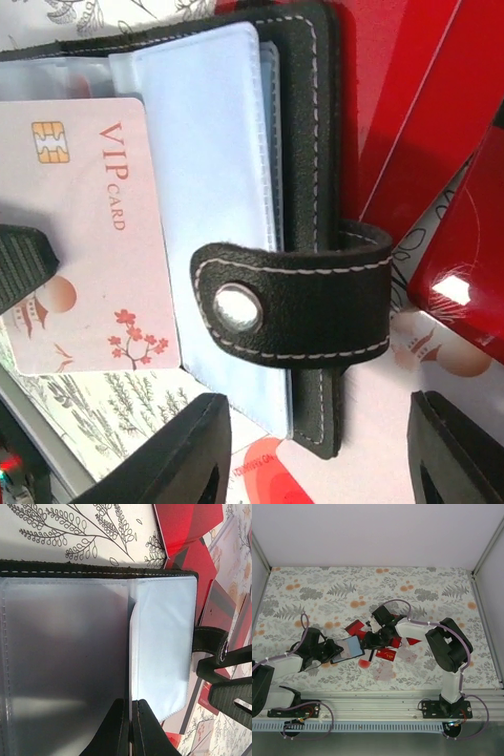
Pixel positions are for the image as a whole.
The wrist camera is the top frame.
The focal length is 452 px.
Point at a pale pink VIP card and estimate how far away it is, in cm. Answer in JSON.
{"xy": [78, 241], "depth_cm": 13.3}
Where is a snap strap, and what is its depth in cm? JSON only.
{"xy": [288, 305], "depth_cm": 7.3}
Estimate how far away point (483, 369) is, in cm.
8.7
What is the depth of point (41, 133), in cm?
12.2
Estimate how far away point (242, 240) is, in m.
0.104
